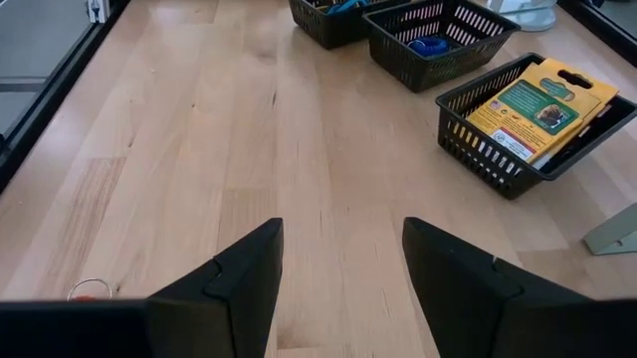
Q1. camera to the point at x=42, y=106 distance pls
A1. 0.338 metres.

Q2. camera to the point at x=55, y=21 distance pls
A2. 1.997 metres.

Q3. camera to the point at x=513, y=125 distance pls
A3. 0.302 metres.

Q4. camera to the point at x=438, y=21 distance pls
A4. 0.446 metres.

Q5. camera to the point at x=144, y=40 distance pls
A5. 0.434 metres.

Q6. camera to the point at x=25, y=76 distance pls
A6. 1.646 metres.

